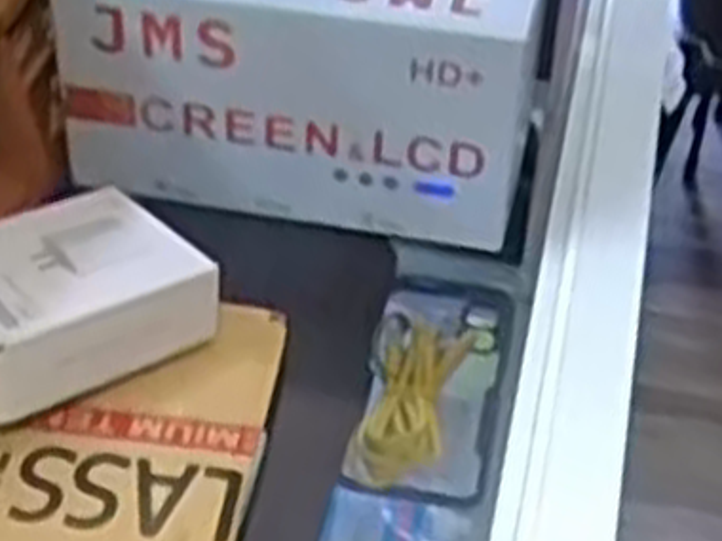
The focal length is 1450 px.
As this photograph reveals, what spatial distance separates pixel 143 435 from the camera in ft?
1.54

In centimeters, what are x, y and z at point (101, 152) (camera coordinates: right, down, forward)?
(-10.1, -4.6, 55.9)

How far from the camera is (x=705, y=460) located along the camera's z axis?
1.89 meters

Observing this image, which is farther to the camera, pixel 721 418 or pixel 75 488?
pixel 721 418

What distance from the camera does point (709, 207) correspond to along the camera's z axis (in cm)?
223.9

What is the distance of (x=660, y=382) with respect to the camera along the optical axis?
1.96 meters

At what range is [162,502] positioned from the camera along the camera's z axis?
0.45 meters

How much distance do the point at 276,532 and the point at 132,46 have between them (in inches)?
9.09

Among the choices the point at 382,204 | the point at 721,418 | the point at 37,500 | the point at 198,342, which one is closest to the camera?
the point at 37,500

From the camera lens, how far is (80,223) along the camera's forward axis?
49.5cm

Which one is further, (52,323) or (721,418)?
(721,418)

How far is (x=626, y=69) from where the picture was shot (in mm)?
619

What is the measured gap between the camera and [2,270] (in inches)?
18.42

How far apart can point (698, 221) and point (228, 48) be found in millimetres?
1770

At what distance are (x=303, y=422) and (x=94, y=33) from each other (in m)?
0.20

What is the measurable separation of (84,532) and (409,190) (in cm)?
18.2

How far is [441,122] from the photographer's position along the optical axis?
52.0cm

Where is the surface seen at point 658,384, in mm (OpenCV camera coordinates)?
(396, 152, 1959)

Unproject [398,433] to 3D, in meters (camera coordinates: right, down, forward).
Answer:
(0.019, 0.086, 0.765)

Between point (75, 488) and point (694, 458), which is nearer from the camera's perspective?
point (75, 488)

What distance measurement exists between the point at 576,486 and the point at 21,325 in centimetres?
18.2

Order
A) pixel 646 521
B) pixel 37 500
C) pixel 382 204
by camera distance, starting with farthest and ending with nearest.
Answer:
pixel 646 521 → pixel 382 204 → pixel 37 500
